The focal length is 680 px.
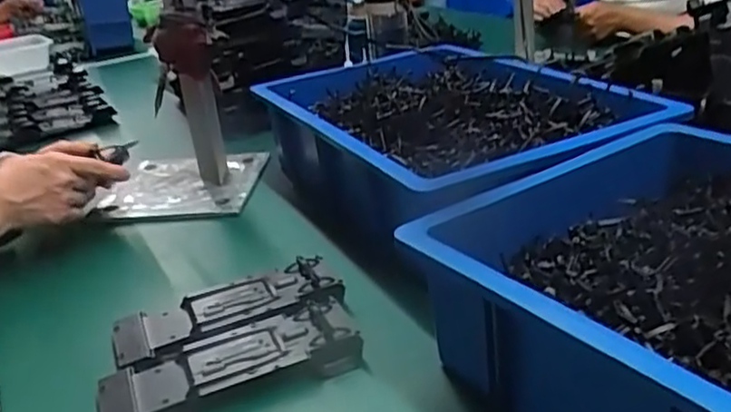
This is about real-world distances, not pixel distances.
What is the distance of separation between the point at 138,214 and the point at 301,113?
0.822 ft

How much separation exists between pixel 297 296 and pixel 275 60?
1.982ft

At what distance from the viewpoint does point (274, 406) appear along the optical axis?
19.42 inches

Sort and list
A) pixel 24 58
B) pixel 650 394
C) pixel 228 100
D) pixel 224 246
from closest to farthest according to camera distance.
pixel 650 394 < pixel 224 246 < pixel 228 100 < pixel 24 58

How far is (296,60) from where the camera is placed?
1.16 meters

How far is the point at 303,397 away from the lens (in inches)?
19.67

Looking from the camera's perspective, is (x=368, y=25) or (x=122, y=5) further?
(x=122, y=5)

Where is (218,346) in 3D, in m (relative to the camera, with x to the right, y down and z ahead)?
(-0.116, 0.110, 0.536)

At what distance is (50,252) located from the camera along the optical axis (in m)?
0.76

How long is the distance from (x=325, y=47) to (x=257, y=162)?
2.044ft

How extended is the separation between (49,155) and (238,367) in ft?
1.22

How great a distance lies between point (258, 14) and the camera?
1.12 metres

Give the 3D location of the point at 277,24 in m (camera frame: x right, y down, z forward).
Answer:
(-0.147, -0.304, 1.150)

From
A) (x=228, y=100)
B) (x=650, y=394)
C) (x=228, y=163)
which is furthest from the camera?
(x=228, y=100)

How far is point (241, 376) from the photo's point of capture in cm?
50.5

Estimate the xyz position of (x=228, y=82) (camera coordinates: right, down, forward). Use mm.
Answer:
(-223, -201, 1110)

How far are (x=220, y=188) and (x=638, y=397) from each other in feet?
2.11

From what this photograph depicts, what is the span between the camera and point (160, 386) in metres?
0.51

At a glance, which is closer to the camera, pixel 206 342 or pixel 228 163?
pixel 206 342

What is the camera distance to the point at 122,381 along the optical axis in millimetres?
520

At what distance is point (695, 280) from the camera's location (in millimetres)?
428

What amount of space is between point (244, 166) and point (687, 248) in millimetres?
657
